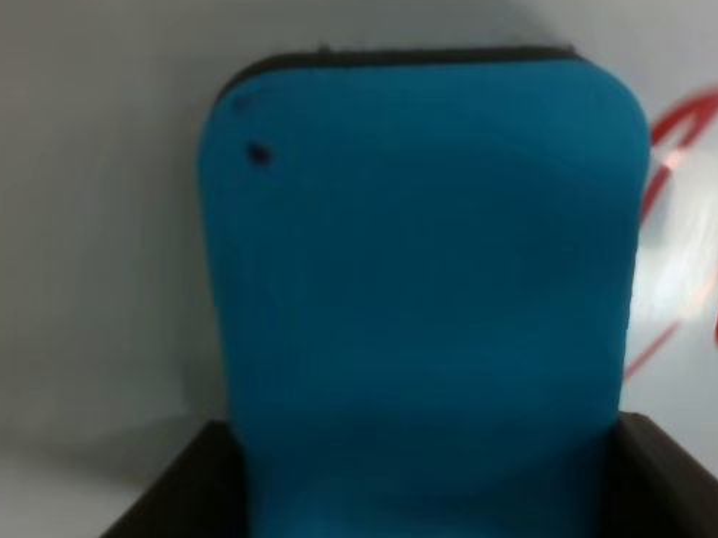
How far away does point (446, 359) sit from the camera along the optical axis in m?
0.115

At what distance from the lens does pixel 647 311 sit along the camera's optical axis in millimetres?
125

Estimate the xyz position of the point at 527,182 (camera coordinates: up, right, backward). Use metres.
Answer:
(0.011, 0.021, -0.107)

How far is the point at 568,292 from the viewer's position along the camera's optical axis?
11.2 cm

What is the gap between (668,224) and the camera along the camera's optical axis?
0.120 m

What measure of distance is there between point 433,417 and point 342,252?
0.027 metres

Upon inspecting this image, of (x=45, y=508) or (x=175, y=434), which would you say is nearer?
(x=45, y=508)

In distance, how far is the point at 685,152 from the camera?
0.117 m

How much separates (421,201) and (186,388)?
45mm

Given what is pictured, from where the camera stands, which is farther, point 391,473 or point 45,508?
point 391,473

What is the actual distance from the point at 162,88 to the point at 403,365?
0.153 feet

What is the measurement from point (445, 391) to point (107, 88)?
2.28 inches

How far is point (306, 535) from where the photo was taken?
0.408 feet

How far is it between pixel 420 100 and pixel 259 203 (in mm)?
23

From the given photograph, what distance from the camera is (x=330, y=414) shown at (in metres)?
0.118

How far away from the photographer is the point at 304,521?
124 millimetres

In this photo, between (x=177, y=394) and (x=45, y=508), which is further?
(x=177, y=394)

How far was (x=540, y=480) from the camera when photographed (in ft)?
0.400

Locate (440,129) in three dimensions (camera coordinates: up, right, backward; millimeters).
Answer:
(17, 10, -105)

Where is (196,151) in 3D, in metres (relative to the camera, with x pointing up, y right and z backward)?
(0.015, -0.021, -0.116)

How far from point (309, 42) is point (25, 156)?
0.126 feet
